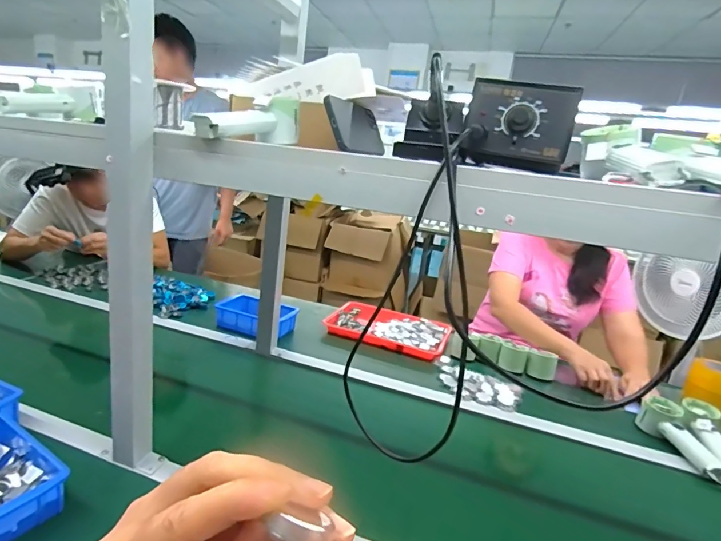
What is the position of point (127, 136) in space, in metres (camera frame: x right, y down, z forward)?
(-0.281, -0.160, 0.497)

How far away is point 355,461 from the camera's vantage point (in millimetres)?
1107

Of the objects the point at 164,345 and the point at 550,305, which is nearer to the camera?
the point at 164,345

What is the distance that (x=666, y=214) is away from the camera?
1.323 feet

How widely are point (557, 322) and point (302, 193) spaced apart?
119.8 centimetres

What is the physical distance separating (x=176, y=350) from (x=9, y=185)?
1724 mm

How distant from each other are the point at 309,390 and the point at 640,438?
28.95 inches

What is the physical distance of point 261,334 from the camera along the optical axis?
105.0 cm

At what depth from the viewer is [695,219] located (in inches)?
15.46

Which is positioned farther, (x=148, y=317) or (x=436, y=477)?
(x=436, y=477)

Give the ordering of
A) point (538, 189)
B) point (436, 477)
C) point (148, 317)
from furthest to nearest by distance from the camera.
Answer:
point (436, 477), point (148, 317), point (538, 189)

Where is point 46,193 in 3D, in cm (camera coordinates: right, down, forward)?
(-116.0, -28.2, 149.5)

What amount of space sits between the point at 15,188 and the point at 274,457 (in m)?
2.051

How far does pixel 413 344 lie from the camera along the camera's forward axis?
1234 millimetres

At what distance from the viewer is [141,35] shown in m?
0.478

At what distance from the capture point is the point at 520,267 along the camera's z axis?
1.463 m

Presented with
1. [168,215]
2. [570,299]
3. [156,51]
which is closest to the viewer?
[570,299]

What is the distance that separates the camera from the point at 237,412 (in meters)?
1.080

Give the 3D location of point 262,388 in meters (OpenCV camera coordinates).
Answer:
(-0.255, 0.303, 1.089)

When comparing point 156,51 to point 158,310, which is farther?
point 156,51

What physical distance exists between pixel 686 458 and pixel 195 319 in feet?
3.854

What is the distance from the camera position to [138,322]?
23.03 inches

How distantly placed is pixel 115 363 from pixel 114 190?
0.797 feet
